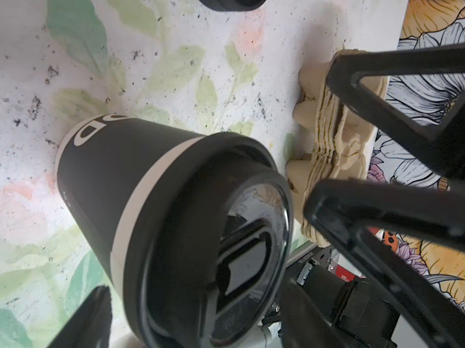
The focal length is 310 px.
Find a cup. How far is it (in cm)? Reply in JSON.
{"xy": [176, 199], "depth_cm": 10.6}
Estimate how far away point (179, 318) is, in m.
0.10
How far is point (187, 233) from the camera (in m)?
0.10
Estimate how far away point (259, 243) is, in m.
0.12
